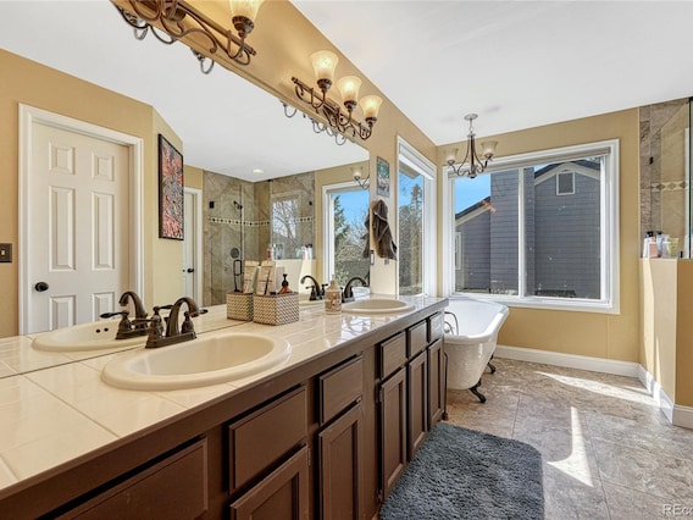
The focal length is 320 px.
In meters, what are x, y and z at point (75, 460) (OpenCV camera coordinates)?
(-0.40, 0.30, 0.48)

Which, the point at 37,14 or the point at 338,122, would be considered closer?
the point at 37,14

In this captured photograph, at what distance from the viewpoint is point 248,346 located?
1.15 meters

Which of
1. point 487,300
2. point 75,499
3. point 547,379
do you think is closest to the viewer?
point 75,499

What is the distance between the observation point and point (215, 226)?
4.70 ft

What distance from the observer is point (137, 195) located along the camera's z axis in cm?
114

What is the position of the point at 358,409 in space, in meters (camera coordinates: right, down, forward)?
(0.05, 0.58, 1.23)

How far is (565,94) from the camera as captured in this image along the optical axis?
2697mm

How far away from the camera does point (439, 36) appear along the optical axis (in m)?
1.99

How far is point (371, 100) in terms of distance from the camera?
2.14 m

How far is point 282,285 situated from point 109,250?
66 cm

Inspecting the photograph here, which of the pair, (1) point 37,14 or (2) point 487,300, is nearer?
(1) point 37,14

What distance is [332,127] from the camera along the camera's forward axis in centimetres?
203

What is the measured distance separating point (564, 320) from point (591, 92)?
214cm

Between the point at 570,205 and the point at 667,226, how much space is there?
838mm

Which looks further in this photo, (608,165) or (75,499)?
(608,165)

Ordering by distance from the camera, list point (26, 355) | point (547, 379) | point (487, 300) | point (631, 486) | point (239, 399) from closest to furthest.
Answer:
point (239, 399) → point (26, 355) → point (631, 486) → point (547, 379) → point (487, 300)

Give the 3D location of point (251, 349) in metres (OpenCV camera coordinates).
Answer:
(-0.33, 0.32, 1.14)

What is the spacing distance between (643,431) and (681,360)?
0.56 m

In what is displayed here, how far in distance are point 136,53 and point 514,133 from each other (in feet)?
11.7

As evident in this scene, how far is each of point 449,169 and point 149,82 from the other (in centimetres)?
339

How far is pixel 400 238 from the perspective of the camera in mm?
3014

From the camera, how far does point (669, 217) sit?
2624 millimetres
